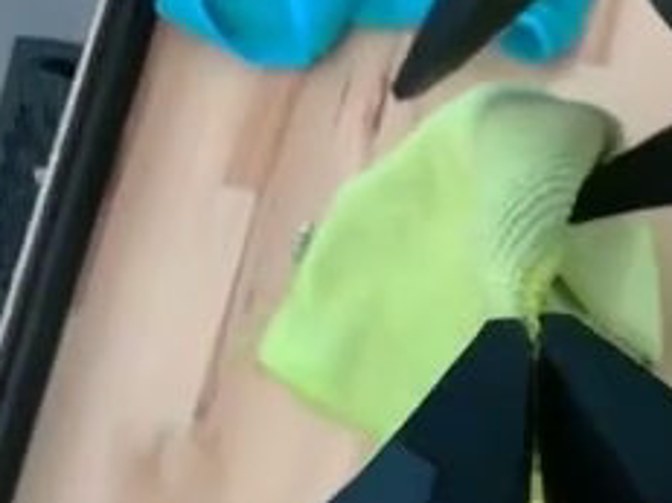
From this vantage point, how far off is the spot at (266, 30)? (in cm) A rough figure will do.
47 cm
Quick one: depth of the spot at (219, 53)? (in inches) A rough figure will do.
19 in
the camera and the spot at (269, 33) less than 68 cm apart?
Yes
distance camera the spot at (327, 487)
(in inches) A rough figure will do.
17 in
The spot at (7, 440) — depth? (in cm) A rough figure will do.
51 cm
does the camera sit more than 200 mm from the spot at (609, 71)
Yes
